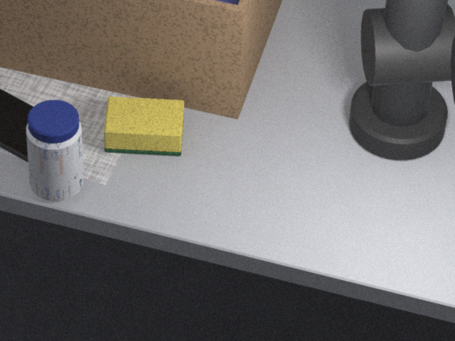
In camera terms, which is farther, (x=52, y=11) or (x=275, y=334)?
(x=275, y=334)

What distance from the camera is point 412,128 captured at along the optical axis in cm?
211.8

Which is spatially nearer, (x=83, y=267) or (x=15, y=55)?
(x=15, y=55)

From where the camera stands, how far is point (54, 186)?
204.5 centimetres

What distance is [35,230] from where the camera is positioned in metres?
3.120

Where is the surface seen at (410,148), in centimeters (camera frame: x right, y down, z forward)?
(20.8, -2.5, 211.4)

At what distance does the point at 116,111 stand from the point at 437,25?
380 mm

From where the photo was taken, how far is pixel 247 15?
6.790ft

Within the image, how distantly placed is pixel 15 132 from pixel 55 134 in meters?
0.151

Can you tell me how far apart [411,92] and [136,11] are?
0.322m

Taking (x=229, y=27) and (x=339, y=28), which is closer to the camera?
(x=229, y=27)

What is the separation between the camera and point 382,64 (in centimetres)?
202.9

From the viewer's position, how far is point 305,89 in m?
2.203

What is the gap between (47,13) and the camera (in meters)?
2.123

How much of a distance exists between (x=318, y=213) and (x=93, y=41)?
0.328 metres

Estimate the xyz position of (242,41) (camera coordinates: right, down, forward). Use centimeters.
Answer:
(1.6, -14.4, 207.3)

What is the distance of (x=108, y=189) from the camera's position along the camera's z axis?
6.845 ft
